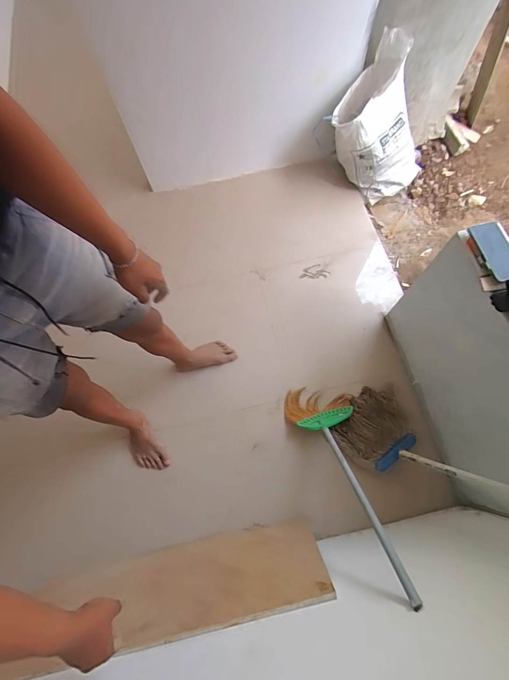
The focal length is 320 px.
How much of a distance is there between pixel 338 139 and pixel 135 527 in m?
1.652

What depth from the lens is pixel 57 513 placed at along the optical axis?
1057mm

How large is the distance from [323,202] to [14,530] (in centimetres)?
177.5

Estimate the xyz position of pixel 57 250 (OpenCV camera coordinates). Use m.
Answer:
(-0.336, -0.152, 0.538)

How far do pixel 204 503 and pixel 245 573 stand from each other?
0.352 m

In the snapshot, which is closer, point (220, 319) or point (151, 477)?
point (151, 477)

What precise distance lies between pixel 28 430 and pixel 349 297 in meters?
1.334

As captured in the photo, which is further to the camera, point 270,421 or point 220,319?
point 220,319

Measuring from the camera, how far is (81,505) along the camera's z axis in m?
1.089

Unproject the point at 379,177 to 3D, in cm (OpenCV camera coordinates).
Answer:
(55.4, -71.9, 139.5)

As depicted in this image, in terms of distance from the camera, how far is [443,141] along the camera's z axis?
1.608 m

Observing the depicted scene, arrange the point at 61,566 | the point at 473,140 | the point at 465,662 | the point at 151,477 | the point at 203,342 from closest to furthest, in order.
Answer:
1. the point at 465,662
2. the point at 61,566
3. the point at 151,477
4. the point at 203,342
5. the point at 473,140

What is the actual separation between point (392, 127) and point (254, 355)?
1057mm

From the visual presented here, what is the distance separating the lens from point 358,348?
4.226 feet

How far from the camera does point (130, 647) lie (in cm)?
67.2

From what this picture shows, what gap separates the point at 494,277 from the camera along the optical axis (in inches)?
29.93

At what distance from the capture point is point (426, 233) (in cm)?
153.8

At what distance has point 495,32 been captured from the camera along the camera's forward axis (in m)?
1.402

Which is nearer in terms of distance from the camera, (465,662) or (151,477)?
(465,662)

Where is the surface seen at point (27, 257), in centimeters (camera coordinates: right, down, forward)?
(-34.8, -12.6, 48.3)

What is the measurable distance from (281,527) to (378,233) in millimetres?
1334

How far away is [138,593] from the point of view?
833 millimetres

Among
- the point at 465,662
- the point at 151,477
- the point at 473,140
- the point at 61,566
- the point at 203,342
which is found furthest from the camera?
the point at 473,140
